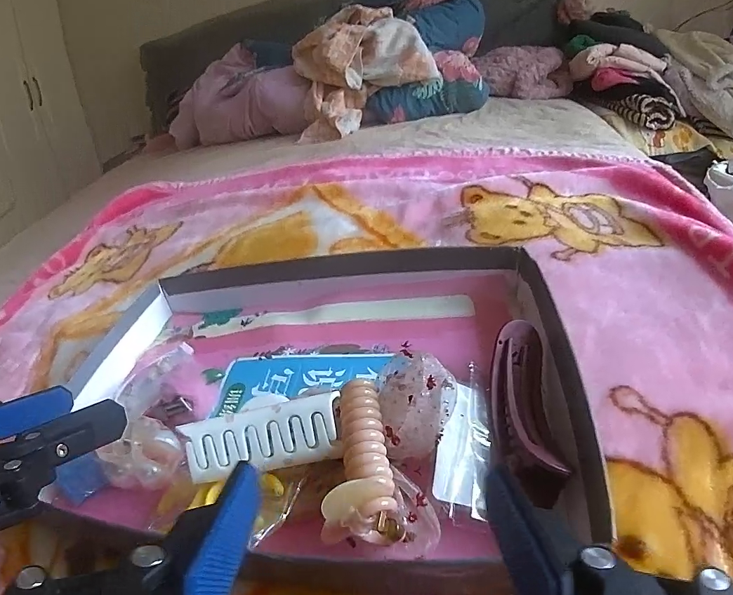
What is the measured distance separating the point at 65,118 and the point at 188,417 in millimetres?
3002

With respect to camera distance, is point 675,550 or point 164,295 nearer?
point 675,550

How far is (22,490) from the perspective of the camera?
97 millimetres

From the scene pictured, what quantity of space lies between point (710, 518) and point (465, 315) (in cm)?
20.4

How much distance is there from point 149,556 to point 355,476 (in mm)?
95

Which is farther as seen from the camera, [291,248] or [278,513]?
[291,248]

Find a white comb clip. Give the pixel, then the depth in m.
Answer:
[264,440], 0.169 m

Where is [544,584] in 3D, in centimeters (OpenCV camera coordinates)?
(3.4, 5.3, 6.3)

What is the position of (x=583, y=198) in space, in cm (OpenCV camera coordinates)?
(25.8, -12.8, 46.7)

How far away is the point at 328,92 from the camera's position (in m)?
1.086

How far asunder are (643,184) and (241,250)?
50.4 centimetres

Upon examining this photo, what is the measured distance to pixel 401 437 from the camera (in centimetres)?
16.7

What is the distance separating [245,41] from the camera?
174.3cm

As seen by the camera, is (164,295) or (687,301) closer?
(687,301)

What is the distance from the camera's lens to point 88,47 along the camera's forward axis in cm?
202.4

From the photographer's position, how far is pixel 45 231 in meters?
1.024

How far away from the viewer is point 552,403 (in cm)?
20.0

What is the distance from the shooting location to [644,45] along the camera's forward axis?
1.149 meters
